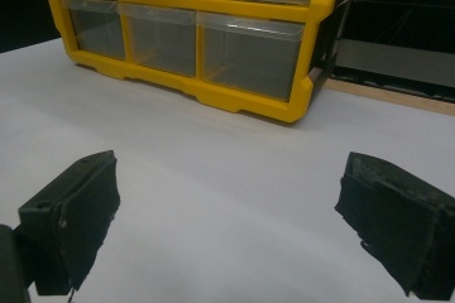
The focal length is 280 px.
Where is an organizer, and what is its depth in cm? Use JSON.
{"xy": [243, 53], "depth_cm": 29.7}
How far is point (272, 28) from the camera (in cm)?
26.0
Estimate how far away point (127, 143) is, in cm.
28.0
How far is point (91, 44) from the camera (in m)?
0.427
